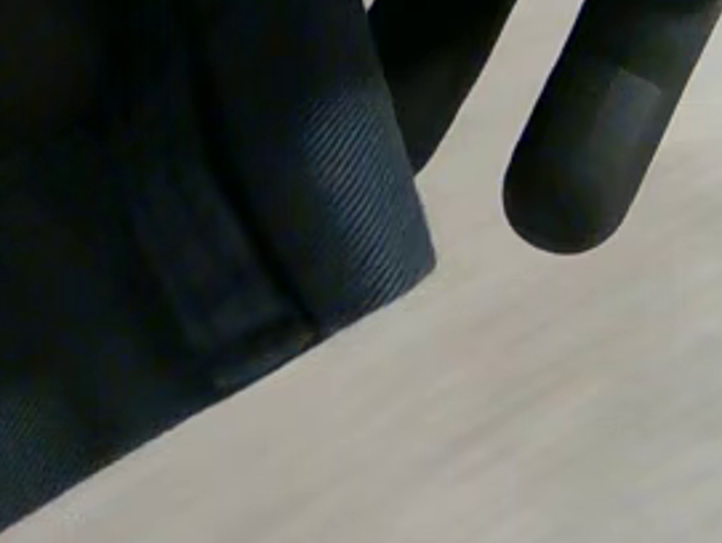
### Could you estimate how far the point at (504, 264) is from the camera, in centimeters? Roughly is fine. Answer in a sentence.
In this image, the depth of the point at (504, 264) is roughly 53 centimeters.

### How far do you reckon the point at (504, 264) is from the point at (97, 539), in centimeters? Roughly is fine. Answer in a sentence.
The 3D distance between the point at (504, 264) and the point at (97, 539) comes to 25 centimeters.

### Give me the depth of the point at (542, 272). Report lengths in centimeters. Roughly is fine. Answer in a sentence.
The estimated depth of the point at (542, 272) from the camera is 53 centimeters.

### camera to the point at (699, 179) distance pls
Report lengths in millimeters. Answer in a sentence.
The estimated depth of the point at (699, 179) from the camera is 517 millimeters.

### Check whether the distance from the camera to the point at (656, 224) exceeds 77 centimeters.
No.

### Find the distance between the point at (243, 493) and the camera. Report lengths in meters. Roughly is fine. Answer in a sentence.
From the viewpoint of this photo, the point at (243, 493) is 0.55 meters away.

